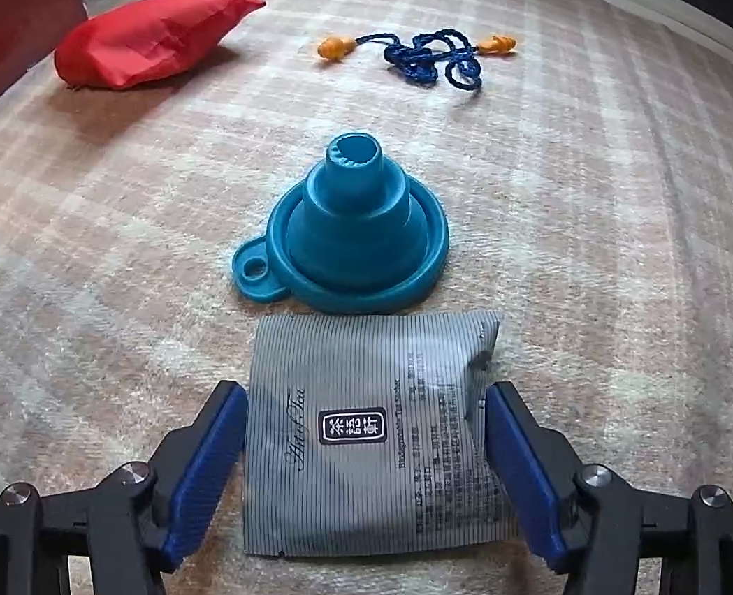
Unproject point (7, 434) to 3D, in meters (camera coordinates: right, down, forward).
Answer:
(-0.130, 0.052, 0.110)

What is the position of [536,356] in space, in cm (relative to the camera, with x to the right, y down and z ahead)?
(5.4, 1.9, 13.0)

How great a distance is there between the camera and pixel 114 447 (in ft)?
0.37

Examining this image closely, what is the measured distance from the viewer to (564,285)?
0.469ft

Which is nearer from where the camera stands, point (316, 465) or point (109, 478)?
point (109, 478)

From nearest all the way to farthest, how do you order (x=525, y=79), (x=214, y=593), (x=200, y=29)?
(x=214, y=593) < (x=200, y=29) < (x=525, y=79)

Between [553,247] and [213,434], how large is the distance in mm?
131

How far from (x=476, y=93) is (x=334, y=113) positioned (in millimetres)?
76

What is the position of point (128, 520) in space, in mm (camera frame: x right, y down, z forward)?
(-42, 40, 60)

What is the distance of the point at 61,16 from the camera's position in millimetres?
248

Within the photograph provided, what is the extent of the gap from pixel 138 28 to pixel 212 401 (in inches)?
7.77

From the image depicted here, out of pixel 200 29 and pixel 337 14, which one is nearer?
pixel 200 29

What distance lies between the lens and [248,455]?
11.2cm

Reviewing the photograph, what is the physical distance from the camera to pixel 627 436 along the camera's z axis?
11.5cm

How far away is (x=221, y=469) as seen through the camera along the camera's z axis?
0.306ft

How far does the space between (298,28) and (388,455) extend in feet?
0.84

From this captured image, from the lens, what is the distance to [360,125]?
0.18 m

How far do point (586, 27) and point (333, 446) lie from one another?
0.35 metres

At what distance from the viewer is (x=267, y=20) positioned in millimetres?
248

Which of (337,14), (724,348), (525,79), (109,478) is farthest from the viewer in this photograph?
(337,14)

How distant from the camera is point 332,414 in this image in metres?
0.12

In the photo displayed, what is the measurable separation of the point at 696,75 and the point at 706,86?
15mm
